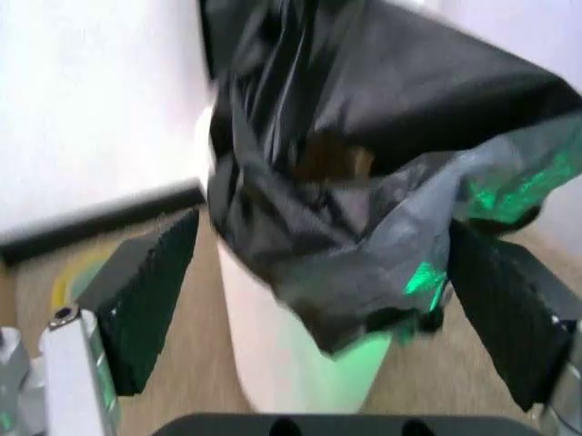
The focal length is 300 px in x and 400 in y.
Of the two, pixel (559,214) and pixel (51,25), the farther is pixel (559,214).
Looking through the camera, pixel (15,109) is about 15.3 inches away.
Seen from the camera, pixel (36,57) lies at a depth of 14.9 inches.
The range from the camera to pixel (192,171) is 21.1 inches.
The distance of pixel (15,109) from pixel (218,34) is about 11.3 inches.
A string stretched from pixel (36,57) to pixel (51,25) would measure 1.4 inches.
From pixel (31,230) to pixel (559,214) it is 37.6 inches.
